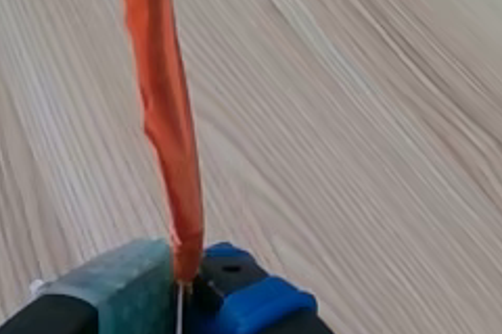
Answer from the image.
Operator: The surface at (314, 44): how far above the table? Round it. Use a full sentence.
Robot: The surface at (314, 44) is 0.00 m above the table.
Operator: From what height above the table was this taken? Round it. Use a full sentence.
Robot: The lens's height over the table is 0.27 m.
